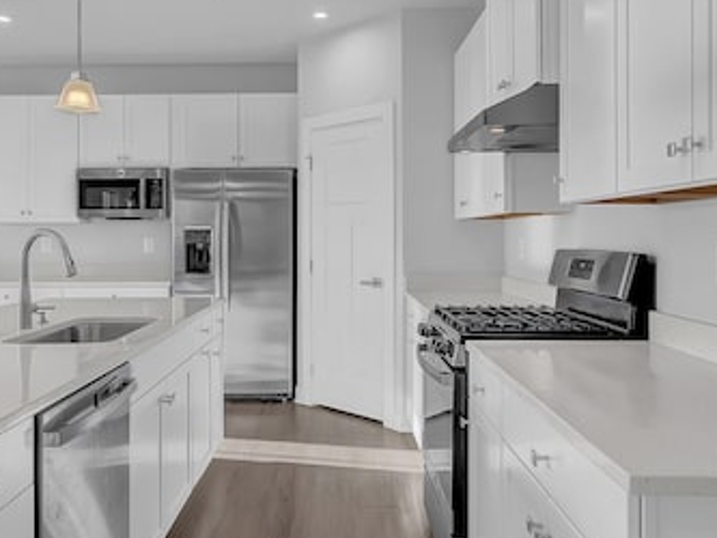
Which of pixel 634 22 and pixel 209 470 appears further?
pixel 209 470

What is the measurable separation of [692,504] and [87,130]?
5.37 meters

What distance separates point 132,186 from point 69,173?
546mm

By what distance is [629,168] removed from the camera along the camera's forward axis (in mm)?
1746

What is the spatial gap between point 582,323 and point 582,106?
83cm

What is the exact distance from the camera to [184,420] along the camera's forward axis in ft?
9.71

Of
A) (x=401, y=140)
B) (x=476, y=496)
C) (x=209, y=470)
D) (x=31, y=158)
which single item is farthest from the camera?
(x=31, y=158)

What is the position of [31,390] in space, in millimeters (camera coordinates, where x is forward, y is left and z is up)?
(1548, 703, -259)

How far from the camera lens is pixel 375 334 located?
188 inches

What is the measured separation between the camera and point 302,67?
17.2 feet

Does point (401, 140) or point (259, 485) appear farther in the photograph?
point (401, 140)

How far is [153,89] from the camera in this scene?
602cm

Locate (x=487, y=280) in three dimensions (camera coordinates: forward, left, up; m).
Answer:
(4.54, -0.80, -0.07)

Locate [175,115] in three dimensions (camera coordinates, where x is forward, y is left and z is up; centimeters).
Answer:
(550, 142, 120)

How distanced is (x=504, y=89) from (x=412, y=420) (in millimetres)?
2356

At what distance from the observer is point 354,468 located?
12.7 feet

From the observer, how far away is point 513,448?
5.80 ft

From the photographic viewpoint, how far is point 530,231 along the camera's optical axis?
386 centimetres

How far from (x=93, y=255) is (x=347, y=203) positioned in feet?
8.06

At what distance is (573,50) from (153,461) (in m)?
1.89

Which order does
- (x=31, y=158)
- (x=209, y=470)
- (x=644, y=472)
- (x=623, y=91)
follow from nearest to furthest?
(x=644, y=472) < (x=623, y=91) < (x=209, y=470) < (x=31, y=158)

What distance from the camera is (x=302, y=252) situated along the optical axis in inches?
205

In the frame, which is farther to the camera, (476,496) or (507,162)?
(507,162)
